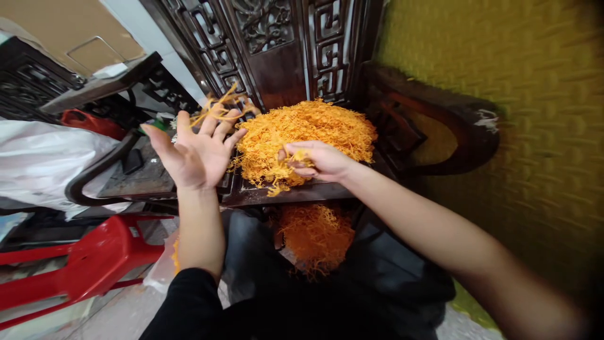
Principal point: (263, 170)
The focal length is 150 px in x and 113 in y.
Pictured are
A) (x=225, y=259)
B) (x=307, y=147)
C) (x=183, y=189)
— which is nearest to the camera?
(x=183, y=189)

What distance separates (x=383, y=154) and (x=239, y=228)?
1.739 ft

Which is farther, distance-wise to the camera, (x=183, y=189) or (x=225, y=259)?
(x=225, y=259)

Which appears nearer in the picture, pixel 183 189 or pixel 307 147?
pixel 183 189

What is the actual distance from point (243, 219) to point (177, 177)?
0.233m

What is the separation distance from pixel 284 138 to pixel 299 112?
13.4 centimetres

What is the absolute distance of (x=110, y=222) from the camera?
28.65 inches

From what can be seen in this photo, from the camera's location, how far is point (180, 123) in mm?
226

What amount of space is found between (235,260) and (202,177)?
0.266 metres

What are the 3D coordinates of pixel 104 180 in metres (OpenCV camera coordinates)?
(-0.620, 0.051, 0.575)

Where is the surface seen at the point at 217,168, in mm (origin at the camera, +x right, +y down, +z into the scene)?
(-74, -3, 234)

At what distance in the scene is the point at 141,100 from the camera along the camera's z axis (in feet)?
2.140

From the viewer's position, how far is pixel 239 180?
1.985 feet

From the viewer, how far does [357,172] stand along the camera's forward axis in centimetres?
22.2

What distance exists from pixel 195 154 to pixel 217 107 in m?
0.109

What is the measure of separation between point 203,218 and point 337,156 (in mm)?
251

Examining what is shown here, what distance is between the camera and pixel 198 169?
0.681 feet

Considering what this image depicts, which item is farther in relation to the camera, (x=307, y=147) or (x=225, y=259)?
(x=225, y=259)

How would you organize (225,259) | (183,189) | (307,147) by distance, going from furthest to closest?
(225,259) → (307,147) → (183,189)

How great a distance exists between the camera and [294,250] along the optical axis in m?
0.570

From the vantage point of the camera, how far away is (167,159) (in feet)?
0.559

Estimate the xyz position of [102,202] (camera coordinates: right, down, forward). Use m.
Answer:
(-0.698, 0.182, 0.640)

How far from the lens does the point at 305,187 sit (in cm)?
52.3
